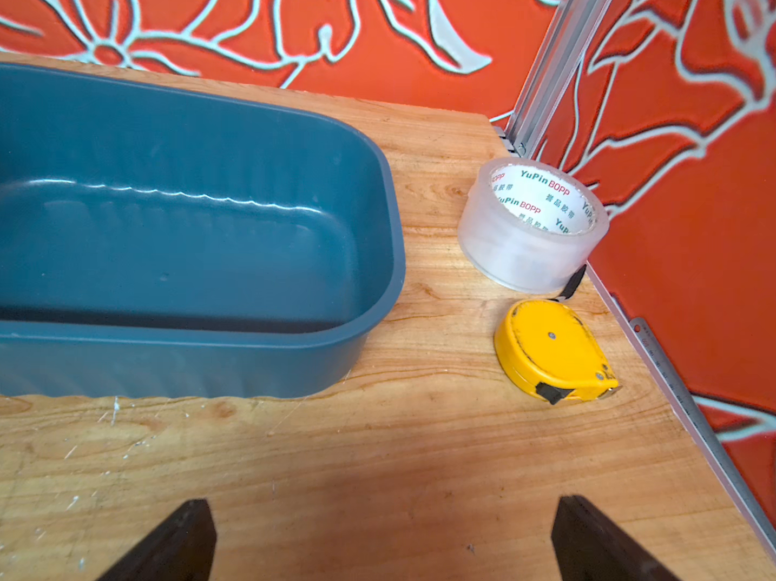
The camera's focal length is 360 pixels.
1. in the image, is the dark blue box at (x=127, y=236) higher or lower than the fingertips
In the image, the dark blue box at (x=127, y=236) appears higher than the fingertips.
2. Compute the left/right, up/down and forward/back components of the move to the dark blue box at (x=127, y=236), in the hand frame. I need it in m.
The TCP reaches the dark blue box after a tool-frame translation of 0.155 metres left, 0.027 metres up and 0.150 metres forward.
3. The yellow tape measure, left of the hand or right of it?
To bring the tool in line with the yellow tape measure, nudge it right.
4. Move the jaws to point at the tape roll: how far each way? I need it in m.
Centering the claw on the tape roll means moving it 0.095 metres right and 0.026 metres up.
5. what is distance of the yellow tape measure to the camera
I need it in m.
The z-distance from the camera to the yellow tape measure is 0.208 metres.
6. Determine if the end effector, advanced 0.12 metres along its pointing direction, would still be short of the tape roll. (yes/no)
Yes.
